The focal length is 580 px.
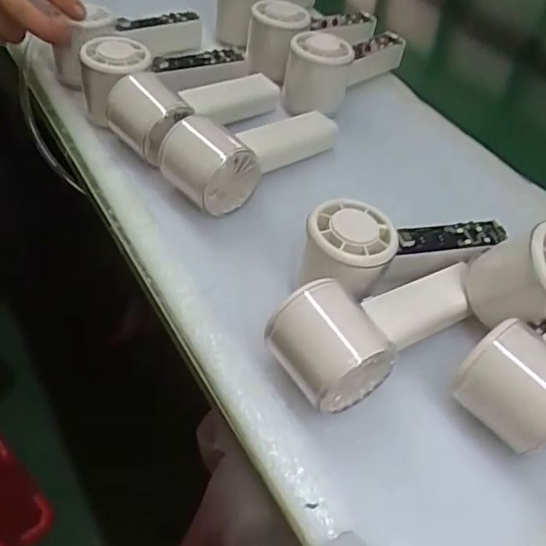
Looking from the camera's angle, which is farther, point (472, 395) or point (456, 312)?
point (456, 312)

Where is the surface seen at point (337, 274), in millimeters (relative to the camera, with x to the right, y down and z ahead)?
(38, 1, 347)

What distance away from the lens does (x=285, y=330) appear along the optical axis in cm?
32.7

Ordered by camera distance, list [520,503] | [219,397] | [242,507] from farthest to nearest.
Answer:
1. [242,507]
2. [219,397]
3. [520,503]

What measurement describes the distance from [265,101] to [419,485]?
36.4 centimetres

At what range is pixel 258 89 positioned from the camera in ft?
1.74

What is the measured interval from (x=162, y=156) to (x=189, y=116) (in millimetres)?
37

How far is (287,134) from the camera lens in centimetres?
47.8

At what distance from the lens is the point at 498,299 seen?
0.35 metres

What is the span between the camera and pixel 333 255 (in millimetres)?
347

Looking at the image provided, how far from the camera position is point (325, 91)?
0.52 m

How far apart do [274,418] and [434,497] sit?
9.4 cm

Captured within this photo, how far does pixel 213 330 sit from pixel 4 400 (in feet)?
3.55

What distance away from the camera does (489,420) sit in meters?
0.32

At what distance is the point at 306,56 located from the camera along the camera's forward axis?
1.641 feet

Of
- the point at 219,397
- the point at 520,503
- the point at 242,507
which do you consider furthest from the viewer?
the point at 242,507

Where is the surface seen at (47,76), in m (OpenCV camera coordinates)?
(-0.226, -0.197, 0.585)

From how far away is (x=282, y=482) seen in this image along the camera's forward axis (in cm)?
31.4

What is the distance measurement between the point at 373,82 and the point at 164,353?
829 millimetres

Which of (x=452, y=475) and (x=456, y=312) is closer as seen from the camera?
(x=452, y=475)

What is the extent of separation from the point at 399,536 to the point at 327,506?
0.124ft

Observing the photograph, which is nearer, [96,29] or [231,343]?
[231,343]

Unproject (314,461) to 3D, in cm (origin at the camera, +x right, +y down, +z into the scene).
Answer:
(2.2, 10.3, 31.7)
